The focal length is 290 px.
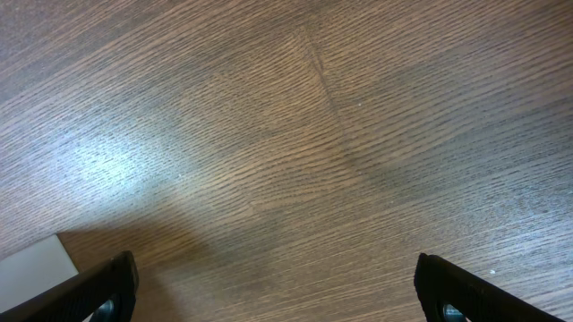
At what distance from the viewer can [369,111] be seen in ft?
0.597

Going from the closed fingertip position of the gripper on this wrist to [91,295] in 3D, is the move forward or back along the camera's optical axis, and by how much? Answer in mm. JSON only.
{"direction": "back", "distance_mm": 23}

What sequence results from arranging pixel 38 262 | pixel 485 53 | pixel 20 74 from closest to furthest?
1. pixel 485 53
2. pixel 20 74
3. pixel 38 262

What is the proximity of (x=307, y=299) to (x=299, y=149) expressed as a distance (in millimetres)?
109

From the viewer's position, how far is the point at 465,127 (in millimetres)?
177

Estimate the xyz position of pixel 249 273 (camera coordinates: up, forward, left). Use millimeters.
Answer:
(-82, 210, 25)

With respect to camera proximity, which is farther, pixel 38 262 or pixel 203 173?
pixel 38 262

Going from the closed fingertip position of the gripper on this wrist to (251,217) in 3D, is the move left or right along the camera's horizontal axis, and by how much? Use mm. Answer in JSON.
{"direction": "left", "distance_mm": 23}

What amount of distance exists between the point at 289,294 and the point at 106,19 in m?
0.227

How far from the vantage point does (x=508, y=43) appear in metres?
0.167

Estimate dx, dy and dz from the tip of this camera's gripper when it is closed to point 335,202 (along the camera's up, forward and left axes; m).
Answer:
(0.006, 0.099, -0.034)

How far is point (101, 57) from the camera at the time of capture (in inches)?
7.68

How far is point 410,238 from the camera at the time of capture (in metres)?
0.193

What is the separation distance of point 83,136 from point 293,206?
15.7 centimetres

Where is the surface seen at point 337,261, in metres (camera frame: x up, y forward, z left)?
(-0.071, 0.201, -0.037)

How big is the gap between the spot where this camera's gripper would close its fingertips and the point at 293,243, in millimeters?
110

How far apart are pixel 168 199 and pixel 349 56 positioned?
0.156m

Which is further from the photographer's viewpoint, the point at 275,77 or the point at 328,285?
the point at 328,285

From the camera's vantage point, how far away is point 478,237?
0.616 ft

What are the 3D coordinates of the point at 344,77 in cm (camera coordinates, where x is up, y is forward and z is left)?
(5.1, 18.0, -3.7)

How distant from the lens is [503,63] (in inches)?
6.66

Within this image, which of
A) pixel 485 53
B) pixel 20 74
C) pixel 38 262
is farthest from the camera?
pixel 38 262

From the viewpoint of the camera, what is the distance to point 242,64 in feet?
0.609

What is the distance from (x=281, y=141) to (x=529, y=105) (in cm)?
15.1

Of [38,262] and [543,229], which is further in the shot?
[38,262]

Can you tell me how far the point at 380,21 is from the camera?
17.3 centimetres

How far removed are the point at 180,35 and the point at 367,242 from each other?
0.185 m
